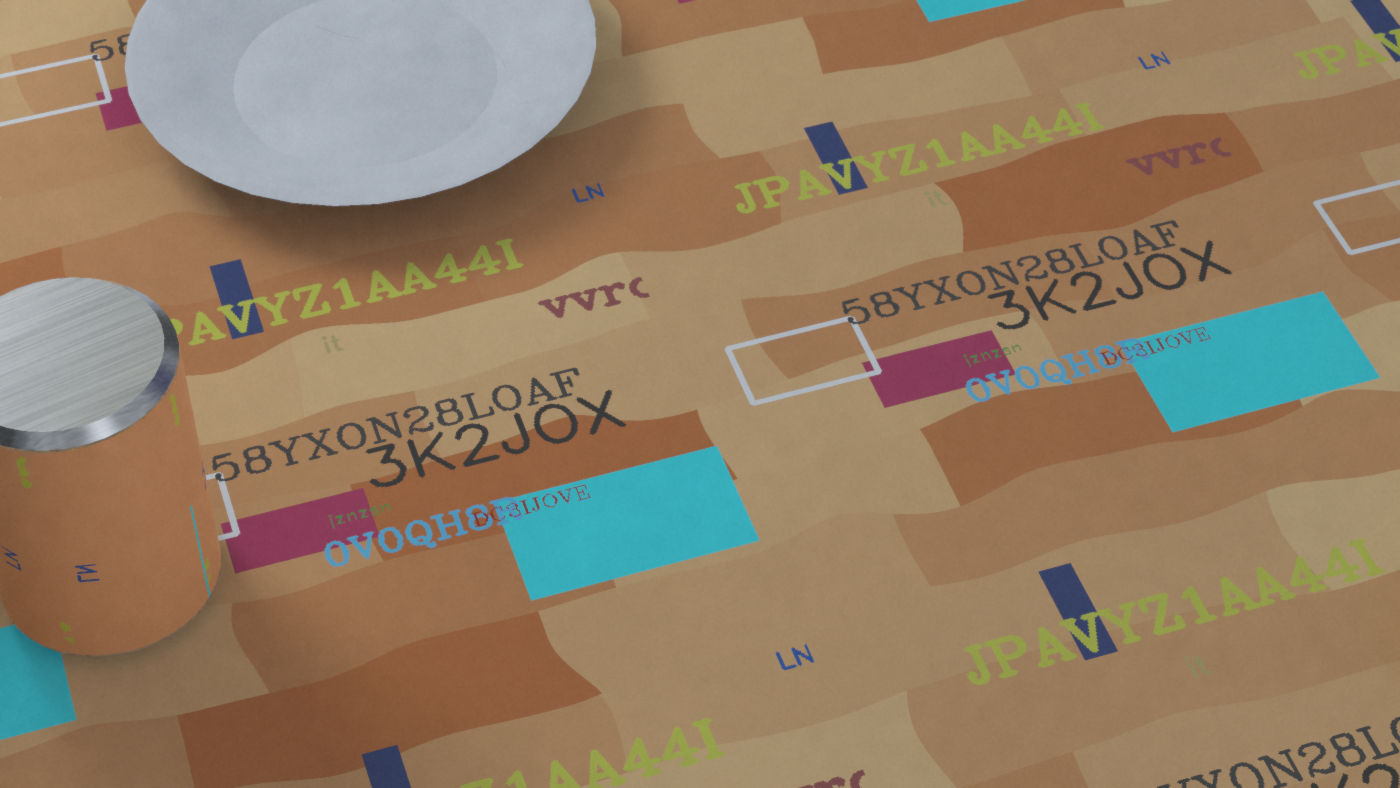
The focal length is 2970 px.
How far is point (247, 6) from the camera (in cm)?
119.1
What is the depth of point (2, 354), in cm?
92.2
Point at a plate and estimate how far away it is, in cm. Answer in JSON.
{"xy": [355, 90], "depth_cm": 116.3}
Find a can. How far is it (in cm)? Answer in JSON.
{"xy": [99, 471], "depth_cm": 91.2}
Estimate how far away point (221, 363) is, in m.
1.07
